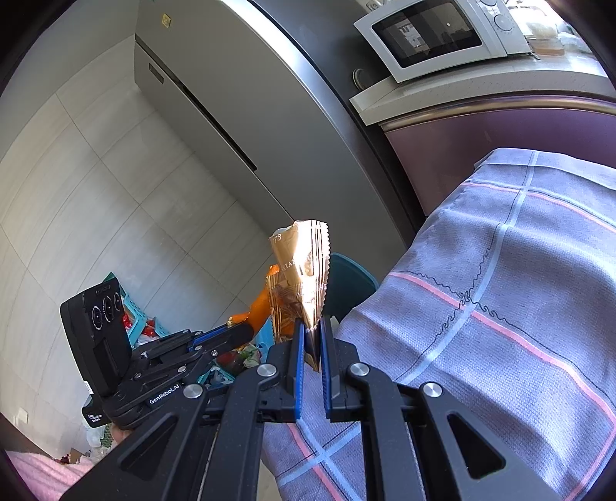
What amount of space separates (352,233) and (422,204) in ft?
0.911

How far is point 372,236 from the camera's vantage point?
76.6cm

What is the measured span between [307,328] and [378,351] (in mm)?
82

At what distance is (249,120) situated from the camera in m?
0.632

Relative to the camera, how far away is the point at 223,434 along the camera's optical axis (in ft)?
0.157

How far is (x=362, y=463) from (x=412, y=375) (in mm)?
69

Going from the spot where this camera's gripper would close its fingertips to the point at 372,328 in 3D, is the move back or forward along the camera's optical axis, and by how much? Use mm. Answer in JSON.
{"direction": "forward", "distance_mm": 54}

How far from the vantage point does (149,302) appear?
3.532 feet

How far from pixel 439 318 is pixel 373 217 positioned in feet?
1.867

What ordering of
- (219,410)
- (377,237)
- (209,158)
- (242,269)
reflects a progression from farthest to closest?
(242,269) > (209,158) > (377,237) > (219,410)

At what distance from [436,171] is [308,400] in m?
0.577

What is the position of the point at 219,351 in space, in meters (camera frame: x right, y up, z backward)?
(-0.076, -0.070, -0.179)

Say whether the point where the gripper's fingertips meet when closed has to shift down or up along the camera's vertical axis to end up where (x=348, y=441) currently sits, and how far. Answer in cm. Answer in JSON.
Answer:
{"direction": "down", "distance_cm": 8.2}

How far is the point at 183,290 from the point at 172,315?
163 mm

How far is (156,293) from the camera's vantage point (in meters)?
1.097

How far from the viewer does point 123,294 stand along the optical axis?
3.029 feet

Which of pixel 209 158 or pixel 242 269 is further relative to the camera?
pixel 242 269

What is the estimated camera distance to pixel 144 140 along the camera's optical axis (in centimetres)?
92.0

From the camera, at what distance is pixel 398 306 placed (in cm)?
18.0

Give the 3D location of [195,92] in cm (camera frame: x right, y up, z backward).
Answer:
(-42.8, 65.3, -62.8)

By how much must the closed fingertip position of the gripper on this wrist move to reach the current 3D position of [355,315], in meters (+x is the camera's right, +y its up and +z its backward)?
(0.039, -0.007, -0.079)

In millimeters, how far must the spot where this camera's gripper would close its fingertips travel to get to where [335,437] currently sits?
85

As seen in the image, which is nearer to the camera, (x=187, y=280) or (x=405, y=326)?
(x=405, y=326)

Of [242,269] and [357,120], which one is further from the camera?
[242,269]

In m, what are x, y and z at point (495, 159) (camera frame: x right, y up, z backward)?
(0.233, 0.136, -0.206)

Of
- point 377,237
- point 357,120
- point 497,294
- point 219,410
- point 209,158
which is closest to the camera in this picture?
point 219,410

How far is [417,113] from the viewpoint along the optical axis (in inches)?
16.03
